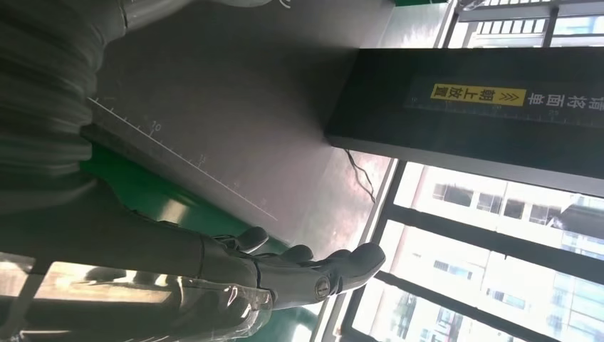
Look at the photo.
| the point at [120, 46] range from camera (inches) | 7 |
